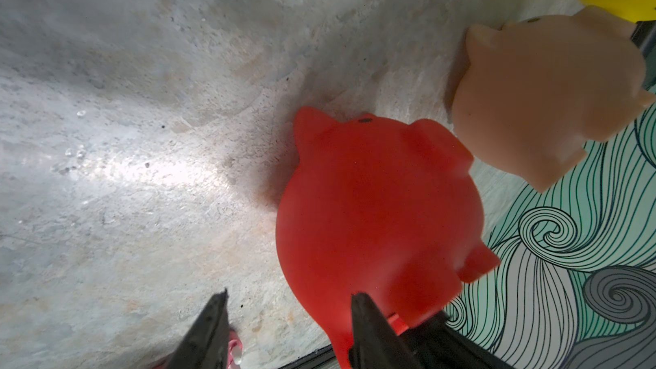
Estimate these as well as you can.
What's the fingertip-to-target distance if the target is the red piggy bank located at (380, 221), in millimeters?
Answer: 50 millimeters
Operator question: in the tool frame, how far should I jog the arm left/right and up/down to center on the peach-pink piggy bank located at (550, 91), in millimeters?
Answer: 175 millimeters right, 38 millimeters up
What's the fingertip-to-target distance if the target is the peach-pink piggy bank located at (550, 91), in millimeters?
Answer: 213 millimeters
